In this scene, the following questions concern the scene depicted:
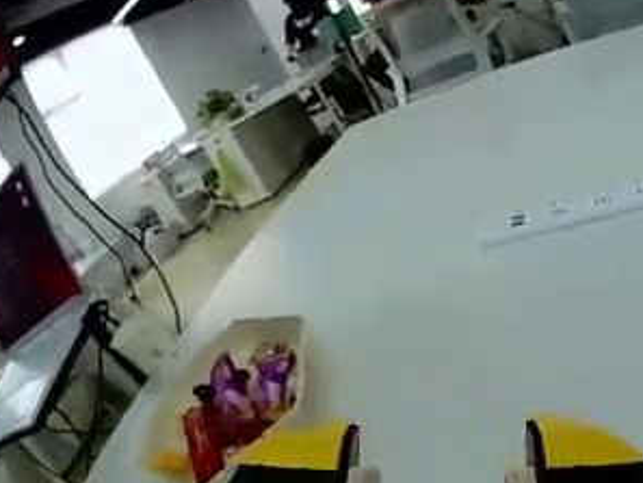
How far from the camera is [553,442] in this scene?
8.6 cm

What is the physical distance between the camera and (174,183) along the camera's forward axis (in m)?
4.55

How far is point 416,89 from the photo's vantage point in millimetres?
2086

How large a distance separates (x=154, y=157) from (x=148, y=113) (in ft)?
2.88

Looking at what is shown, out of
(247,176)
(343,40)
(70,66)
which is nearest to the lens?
(343,40)

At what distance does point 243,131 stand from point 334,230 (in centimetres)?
342.9

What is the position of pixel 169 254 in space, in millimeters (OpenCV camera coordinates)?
(-1582, 149, 4568)

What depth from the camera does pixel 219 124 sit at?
3940 mm

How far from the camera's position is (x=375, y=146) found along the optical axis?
34.22 inches

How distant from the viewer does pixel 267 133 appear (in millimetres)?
4069

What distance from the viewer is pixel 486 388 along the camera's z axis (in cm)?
28.0

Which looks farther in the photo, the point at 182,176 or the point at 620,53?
the point at 182,176

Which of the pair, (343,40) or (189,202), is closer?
(343,40)

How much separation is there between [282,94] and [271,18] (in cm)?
257.0

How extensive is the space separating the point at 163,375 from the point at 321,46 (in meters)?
4.05

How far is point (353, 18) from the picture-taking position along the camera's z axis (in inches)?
144.38

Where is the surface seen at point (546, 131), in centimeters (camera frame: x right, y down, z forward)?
(28.7, -14.4, 52.8)

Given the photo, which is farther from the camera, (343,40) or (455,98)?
(343,40)

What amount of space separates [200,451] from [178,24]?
6.08 meters

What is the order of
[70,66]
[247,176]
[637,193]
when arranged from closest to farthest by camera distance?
[637,193] < [247,176] < [70,66]

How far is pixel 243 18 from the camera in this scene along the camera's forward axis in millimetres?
6039

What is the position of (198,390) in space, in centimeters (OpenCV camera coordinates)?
(-13.4, 15.3, 45.0)

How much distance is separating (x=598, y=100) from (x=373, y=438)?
20.28 inches
